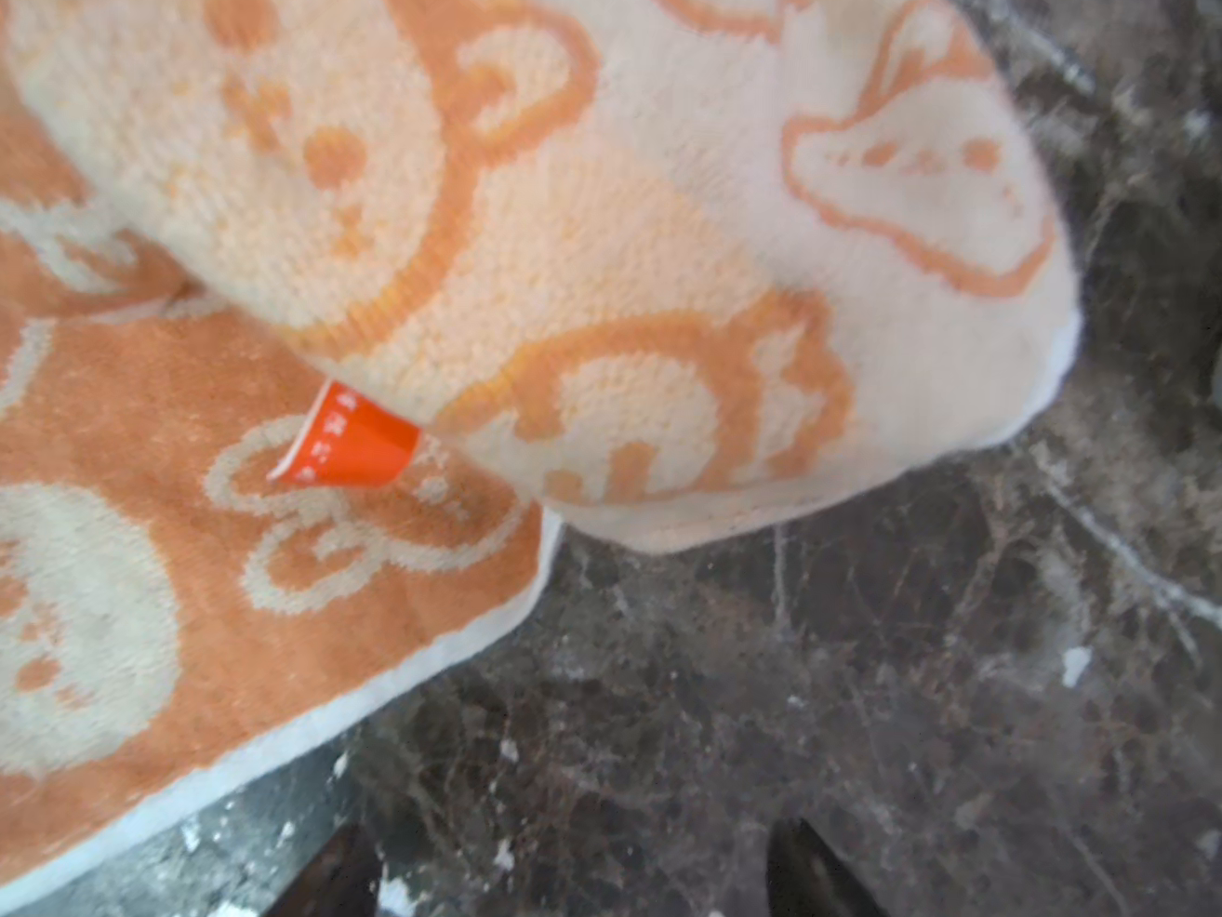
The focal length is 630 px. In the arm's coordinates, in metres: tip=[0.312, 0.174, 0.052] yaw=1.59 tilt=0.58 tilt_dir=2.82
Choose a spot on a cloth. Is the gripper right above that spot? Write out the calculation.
Cloth: at (633, 201)
Spot straight below the gripper: (520, 763)
Error right in the picture ≈ 0.005 m
Error up in the picture ≈ 0.084 m
Picture right, in the arm's axes = (cos(yaw), sin(yaw)) = (cos(1.59), sin(1.59)) = (-0.019, 1.000)
Picture up, in the arm's axes = (-sin(yaw), cos(yaw)) = (-1.000, -0.019)
Move = error right · picture right + error up · picture up = 0.005 · (-0.019, 1.000) + 0.084 · (-1.000, -0.019) = (-0.084, 0.003) m
Target = tip + move = (0.312, 0.174) + (-0.084, 0.003) = (0.228, 0.177) m
Length of the move = √((-0.084)² + 0.003²) = 0.084 m
Lined up (within 0.02 m)? 0.084 ≥ 0.02, so no
